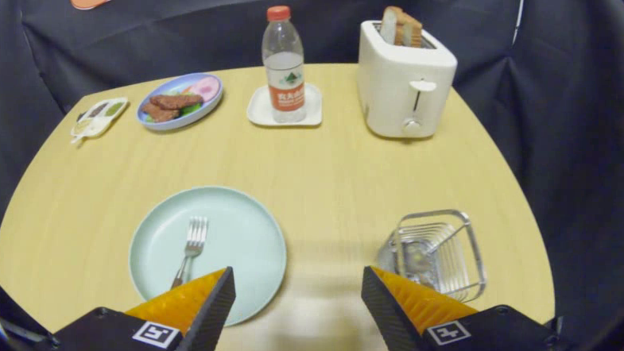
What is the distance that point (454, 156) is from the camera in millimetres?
389

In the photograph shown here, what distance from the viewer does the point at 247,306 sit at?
9.32 inches

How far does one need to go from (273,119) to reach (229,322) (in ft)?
1.25

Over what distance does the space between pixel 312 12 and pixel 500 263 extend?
0.76 m

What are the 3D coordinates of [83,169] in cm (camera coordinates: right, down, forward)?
(-49.8, -0.5, 38.8)

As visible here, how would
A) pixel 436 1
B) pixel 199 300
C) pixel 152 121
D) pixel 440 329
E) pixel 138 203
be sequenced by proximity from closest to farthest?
pixel 440 329 → pixel 199 300 → pixel 138 203 → pixel 152 121 → pixel 436 1

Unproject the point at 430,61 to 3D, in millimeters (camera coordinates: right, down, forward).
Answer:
(162, -172, 284)

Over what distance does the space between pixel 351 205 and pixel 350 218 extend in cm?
2.3

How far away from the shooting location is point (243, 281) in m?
0.26

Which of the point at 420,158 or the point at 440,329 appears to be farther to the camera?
the point at 420,158

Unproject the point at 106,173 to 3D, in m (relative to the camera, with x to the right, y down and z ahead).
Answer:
(-0.401, 0.002, 0.380)

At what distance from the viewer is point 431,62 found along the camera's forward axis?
0.28 m

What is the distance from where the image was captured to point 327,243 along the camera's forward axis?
29.9cm

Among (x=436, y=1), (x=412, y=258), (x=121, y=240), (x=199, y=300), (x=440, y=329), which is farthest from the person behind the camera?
(x=436, y=1)

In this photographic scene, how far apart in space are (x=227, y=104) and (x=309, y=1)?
1.337ft

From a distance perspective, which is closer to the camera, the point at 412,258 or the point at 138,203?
the point at 412,258

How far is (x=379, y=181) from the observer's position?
14.21 inches

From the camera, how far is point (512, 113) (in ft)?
2.15

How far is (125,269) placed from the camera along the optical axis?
0.26 metres

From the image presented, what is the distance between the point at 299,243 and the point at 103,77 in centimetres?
95.2

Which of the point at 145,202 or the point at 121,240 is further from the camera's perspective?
the point at 145,202

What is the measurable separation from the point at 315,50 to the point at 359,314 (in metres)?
0.73

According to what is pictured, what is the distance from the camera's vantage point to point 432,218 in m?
0.31
